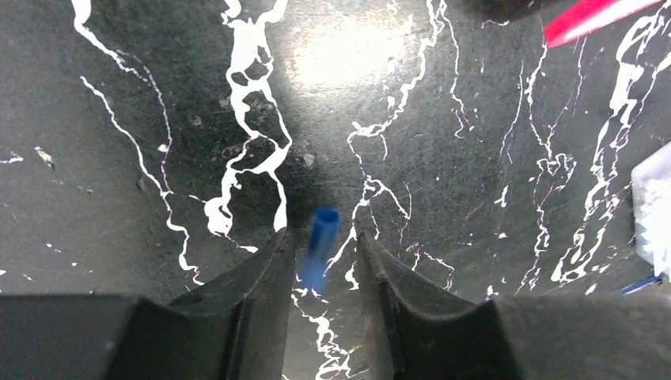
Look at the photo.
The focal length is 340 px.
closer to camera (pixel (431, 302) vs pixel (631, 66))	Pixel (431, 302)
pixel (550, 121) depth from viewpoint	17.9 cm
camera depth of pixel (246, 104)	12.6 cm
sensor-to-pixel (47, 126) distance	10.9 cm
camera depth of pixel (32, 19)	9.4 cm
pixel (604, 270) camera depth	30.5 cm
